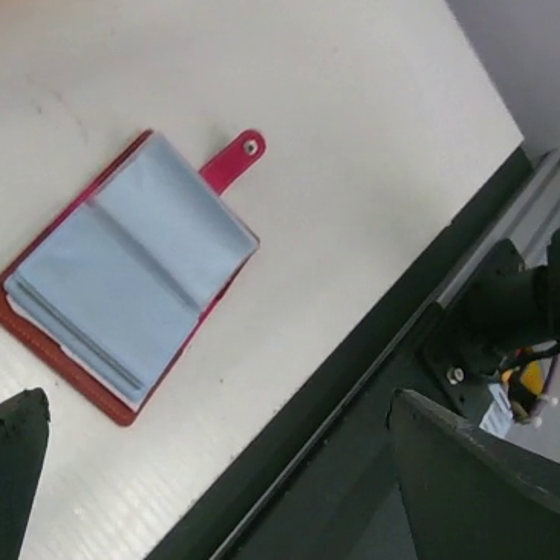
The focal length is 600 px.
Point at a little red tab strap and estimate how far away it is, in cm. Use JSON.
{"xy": [244, 152], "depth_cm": 40.0}
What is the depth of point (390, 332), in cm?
46.9
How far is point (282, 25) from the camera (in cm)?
47.2
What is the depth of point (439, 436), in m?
0.12
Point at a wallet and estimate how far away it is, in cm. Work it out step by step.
Position in the image: (121, 279)
Edges: (85, 191), (217, 302)
Size in the image = √((217 − 85)² + (302 − 191)²) = 172 px
Actual size ≈ 10.0 cm
Depth = focal length × actual size / size in the image = 600 × 10.0 / 172 = 34.9 cm
